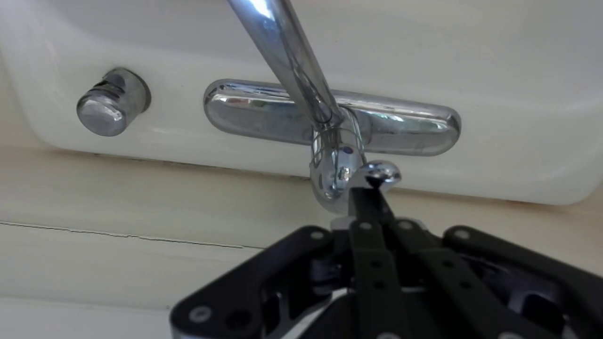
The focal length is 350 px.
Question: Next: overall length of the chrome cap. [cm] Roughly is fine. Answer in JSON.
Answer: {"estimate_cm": 7}

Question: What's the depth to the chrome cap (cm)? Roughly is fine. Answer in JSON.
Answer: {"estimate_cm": 30}

